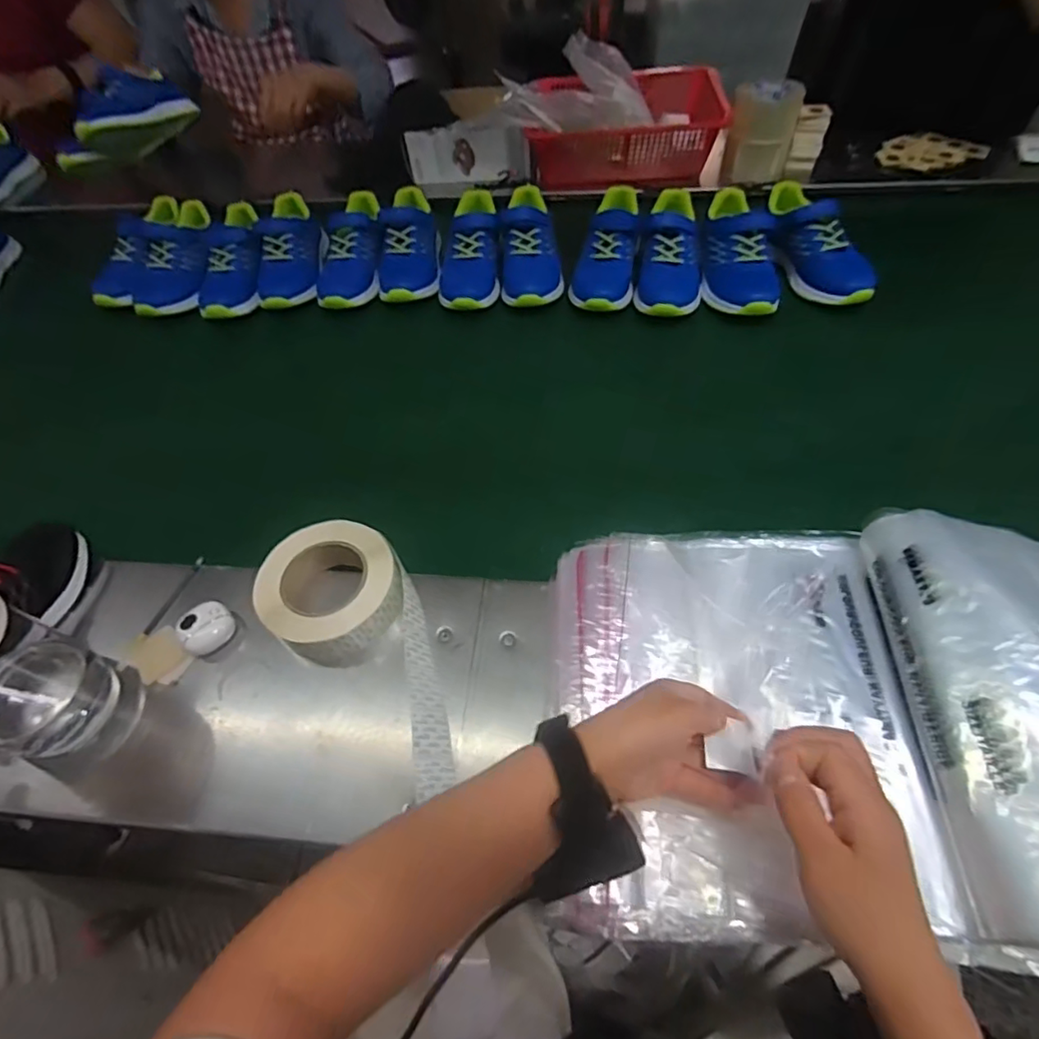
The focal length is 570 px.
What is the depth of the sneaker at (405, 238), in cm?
90.6
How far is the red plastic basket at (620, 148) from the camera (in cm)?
103.1
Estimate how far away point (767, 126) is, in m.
0.94
